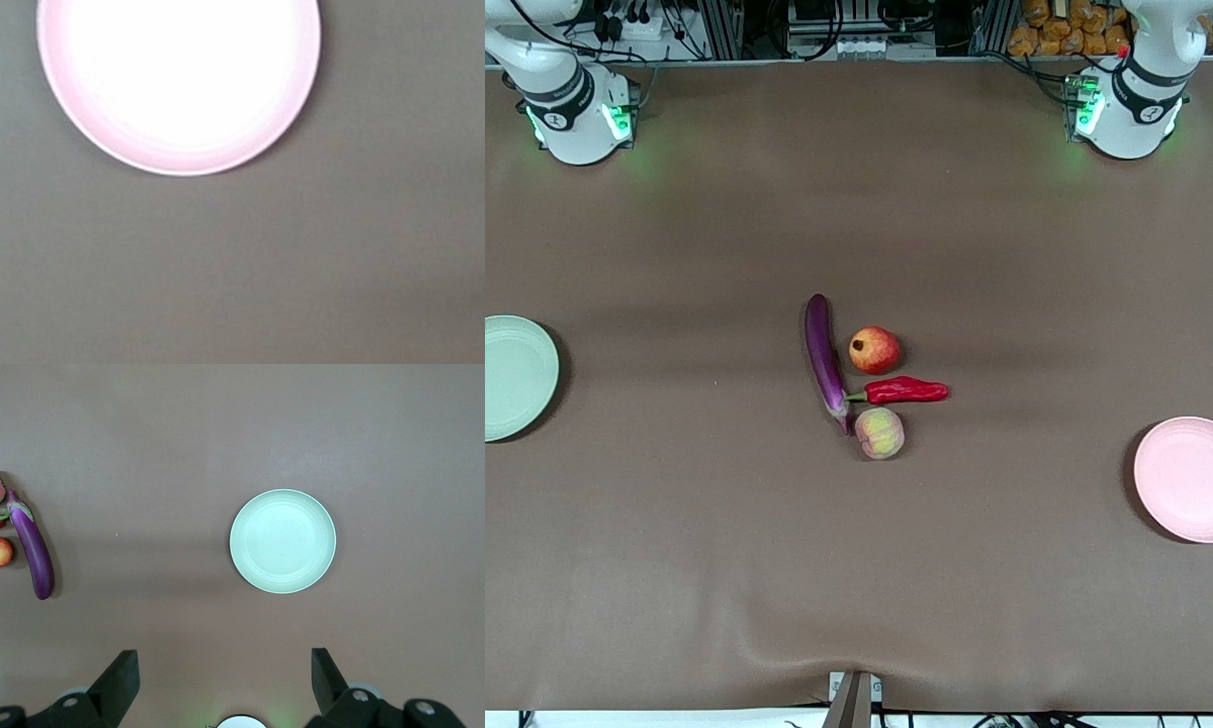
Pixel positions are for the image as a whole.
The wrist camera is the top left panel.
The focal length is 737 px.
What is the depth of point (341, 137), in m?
0.56
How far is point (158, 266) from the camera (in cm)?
58.6
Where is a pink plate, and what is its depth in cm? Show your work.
Pixel: (176, 29)
Opposite edges: (37, 28), (321, 28)
Apparent size = 321 − 37 = 284 px
True size ≈ 20.3 cm
Distance = focal length × true size ÷ apparent size = 737 × 20.3 ÷ 284 = 52.7 cm
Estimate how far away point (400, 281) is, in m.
0.59
